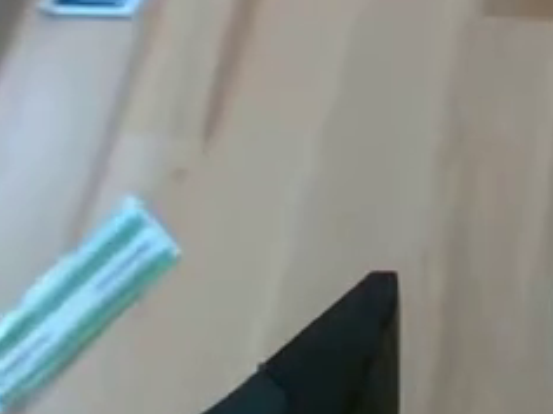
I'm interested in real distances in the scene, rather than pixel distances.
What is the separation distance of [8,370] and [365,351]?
0.877 ft

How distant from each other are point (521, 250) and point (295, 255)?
0.084 metres

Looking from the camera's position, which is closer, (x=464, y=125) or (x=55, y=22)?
(x=464, y=125)

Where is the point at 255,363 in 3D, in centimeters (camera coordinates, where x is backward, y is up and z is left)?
(-28.2, -5.6, 0.6)

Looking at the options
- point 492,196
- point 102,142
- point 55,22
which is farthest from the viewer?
point 55,22

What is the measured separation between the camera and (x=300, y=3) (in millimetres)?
332

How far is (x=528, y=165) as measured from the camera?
27.0 cm

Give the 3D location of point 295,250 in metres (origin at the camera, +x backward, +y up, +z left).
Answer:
(-0.292, -0.016, -0.008)

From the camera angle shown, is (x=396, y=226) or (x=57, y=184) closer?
(x=396, y=226)

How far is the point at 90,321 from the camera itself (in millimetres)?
313

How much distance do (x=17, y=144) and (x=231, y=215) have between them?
111 mm

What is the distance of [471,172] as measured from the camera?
27.7 centimetres

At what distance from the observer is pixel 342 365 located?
75 millimetres

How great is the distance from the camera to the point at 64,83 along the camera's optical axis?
361 mm

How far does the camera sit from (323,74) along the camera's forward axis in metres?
0.315

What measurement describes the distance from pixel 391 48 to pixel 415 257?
0.090m

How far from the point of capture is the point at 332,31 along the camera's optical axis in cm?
32.1

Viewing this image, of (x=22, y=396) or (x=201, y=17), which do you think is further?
(x=201, y=17)

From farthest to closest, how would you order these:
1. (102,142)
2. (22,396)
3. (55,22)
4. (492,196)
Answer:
(55,22)
(102,142)
(22,396)
(492,196)

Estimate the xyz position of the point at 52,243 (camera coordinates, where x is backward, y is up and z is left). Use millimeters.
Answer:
(-332, -14, 88)

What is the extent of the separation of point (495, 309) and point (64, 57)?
0.744ft

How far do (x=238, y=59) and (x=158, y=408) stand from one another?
5.67 inches

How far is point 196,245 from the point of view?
1.010 feet
